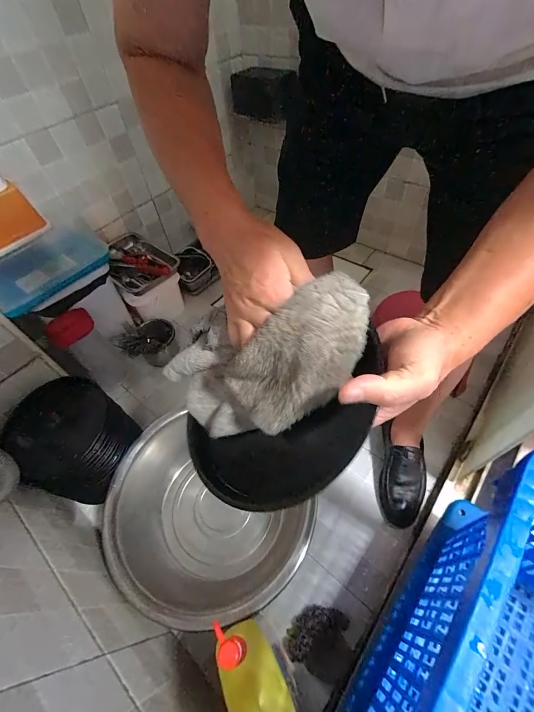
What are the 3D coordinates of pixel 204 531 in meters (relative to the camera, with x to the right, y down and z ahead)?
(-0.155, 0.433, 0.773)

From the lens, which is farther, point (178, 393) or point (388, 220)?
point (388, 220)

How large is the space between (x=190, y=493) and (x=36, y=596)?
412 mm

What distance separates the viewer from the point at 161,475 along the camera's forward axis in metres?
0.81

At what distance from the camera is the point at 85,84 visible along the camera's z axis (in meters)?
0.85

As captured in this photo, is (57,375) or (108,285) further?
(108,285)

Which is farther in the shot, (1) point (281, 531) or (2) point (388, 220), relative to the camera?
(2) point (388, 220)

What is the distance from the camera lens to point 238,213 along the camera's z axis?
329 millimetres

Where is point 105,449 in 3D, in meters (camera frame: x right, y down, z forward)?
(-0.480, 0.276, 0.926)

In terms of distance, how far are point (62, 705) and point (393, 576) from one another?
0.61 meters

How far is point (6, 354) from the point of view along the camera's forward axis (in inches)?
28.28

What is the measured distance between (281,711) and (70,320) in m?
0.94

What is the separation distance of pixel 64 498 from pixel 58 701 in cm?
57.0

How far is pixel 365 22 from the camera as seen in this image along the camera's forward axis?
19.9cm

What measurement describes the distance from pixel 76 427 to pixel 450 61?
3.286 feet

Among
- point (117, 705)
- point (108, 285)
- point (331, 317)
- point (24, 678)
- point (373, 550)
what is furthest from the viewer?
point (108, 285)

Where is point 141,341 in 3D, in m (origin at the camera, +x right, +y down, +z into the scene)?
(-0.396, -0.047, 0.985)

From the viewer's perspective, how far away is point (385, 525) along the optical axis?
73.1 cm

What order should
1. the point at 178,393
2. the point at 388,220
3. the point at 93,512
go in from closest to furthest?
the point at 93,512
the point at 178,393
the point at 388,220

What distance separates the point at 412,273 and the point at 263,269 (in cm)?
118.8

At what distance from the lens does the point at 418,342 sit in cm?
25.5

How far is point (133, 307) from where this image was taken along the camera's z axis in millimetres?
1049

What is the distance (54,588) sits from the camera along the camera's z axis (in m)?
0.46
